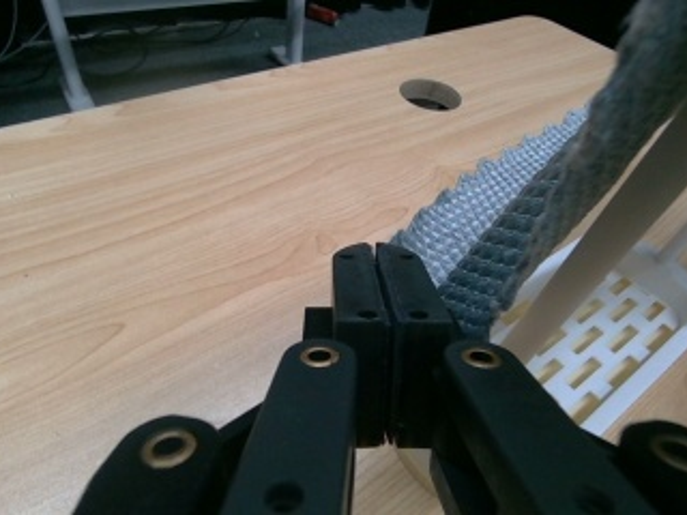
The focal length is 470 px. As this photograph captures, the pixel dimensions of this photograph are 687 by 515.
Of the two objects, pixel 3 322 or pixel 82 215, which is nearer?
pixel 3 322

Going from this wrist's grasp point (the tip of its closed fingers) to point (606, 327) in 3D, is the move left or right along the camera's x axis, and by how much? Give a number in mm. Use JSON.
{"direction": "right", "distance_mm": 115}

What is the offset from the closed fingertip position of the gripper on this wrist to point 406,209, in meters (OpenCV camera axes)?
(0.031, -0.036, 0.160)

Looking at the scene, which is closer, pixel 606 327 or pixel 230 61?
pixel 606 327

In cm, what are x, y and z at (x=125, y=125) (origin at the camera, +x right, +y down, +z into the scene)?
(-14.0, -8.5, 29.3)

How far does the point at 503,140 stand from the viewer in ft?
1.117

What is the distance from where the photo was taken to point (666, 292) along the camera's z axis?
0.754 feet

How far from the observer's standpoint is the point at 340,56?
1.302 ft

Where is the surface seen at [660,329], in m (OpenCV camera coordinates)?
(0.146, 0.033, 0.219)

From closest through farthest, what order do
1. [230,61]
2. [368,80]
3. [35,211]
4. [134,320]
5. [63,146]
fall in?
[134,320]
[35,211]
[63,146]
[368,80]
[230,61]

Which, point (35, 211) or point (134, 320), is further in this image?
point (35, 211)

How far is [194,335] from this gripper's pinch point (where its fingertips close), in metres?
0.113

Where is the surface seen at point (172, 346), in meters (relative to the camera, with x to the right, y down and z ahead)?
(-0.072, 0.038, 0.194)

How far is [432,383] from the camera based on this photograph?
0.079 metres

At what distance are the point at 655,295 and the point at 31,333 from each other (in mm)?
287

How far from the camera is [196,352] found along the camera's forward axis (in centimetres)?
19.3

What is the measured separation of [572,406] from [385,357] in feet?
0.463

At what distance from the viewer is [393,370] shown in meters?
0.081

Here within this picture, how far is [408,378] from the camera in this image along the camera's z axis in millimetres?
80

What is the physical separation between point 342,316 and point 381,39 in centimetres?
216.1

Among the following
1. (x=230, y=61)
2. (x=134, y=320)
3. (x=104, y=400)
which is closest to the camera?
(x=104, y=400)

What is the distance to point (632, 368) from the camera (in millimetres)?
204

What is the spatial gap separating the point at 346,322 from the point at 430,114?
0.302m

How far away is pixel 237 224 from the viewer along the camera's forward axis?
247 mm

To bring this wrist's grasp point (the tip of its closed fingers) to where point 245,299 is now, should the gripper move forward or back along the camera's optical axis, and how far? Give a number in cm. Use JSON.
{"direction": "forward", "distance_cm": 10.1}

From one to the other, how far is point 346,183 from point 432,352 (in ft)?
0.699

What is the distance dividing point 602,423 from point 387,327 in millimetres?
145
